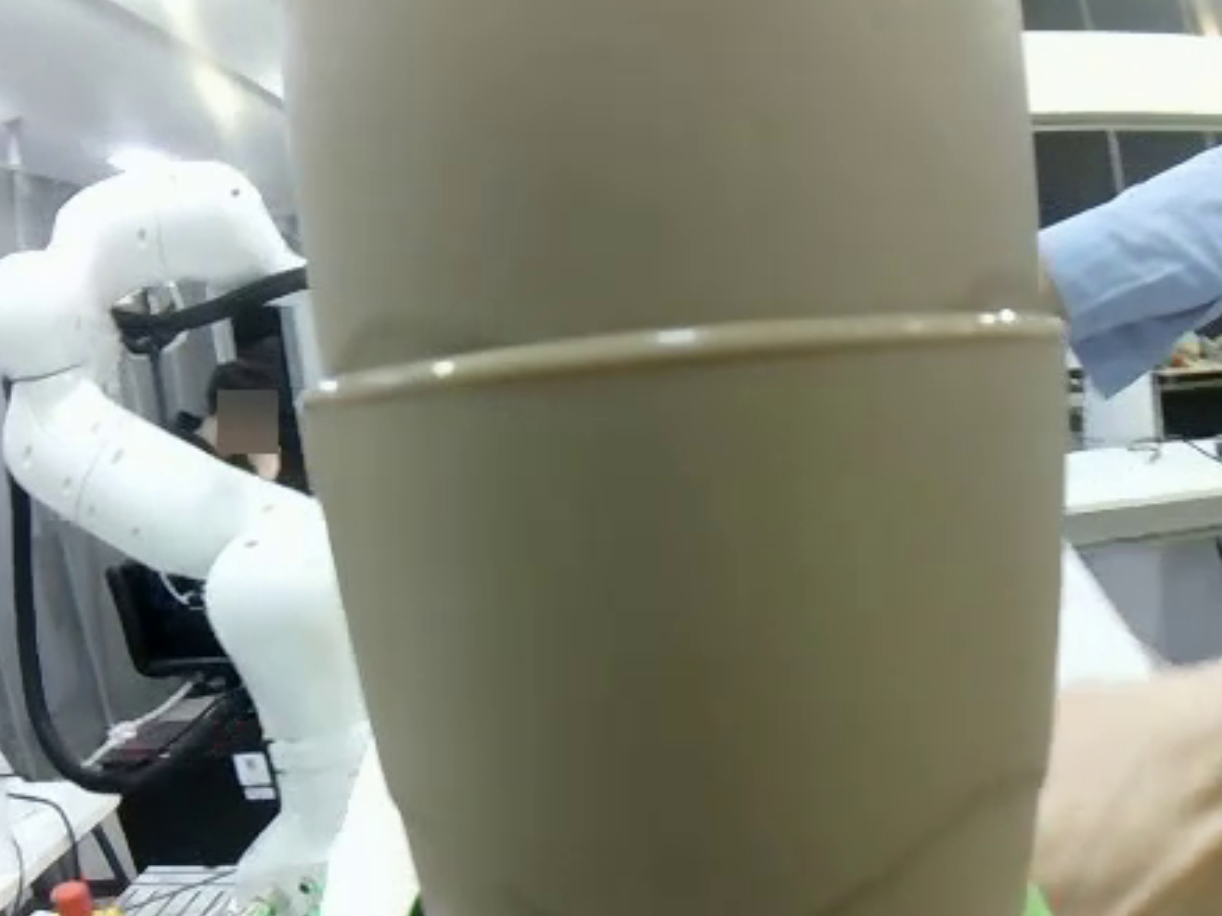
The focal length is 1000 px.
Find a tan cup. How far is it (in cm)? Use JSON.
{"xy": [700, 597], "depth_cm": 6.2}
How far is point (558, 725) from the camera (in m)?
0.07
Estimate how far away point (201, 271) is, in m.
0.83
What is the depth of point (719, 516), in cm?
6.1
